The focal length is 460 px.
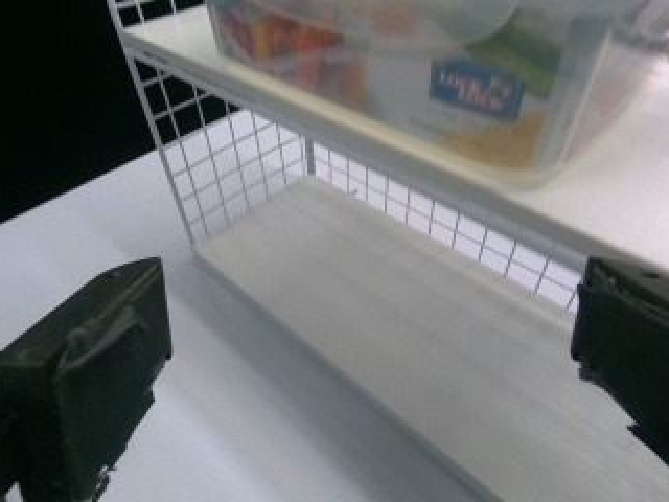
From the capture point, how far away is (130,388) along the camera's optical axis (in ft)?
0.250

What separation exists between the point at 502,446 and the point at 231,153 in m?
0.421

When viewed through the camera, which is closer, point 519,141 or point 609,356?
point 609,356

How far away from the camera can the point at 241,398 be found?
321mm

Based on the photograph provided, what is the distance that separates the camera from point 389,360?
31.8 centimetres

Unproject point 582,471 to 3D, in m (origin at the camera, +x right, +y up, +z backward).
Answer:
(0.142, -0.126, -0.260)

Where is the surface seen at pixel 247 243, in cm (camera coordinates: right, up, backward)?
(-7.9, 0.7, -41.3)

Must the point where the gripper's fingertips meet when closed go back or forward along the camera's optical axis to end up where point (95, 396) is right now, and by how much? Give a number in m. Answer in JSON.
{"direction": "back", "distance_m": 0.046}

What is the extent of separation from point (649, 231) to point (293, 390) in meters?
0.249

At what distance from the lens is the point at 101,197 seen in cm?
49.9

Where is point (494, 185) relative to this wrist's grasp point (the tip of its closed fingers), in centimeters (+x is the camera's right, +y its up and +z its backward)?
(4.5, 2.8, -3.8)

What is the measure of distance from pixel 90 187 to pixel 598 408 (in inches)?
20.77

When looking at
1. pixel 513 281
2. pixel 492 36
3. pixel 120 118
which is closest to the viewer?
pixel 492 36

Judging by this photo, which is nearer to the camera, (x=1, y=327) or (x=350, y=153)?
(x=350, y=153)

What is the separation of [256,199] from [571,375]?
322mm

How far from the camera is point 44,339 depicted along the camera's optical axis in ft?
0.203

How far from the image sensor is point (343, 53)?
6.55 inches

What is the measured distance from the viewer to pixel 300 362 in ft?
1.111

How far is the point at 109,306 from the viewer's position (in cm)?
7.2

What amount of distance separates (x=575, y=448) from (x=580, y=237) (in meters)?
0.194

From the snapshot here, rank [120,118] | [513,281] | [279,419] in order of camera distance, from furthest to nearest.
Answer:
[120,118], [513,281], [279,419]

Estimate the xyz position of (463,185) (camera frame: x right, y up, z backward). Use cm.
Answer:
(4.4, 2.3, -15.7)

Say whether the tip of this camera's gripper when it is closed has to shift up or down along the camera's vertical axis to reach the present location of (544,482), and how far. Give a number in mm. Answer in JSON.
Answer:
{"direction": "down", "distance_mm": 125}

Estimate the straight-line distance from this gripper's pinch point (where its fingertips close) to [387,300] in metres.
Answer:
0.249

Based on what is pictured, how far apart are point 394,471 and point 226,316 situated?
6.93 inches

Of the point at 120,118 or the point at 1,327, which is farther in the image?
the point at 120,118

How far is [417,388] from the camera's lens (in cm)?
30.3
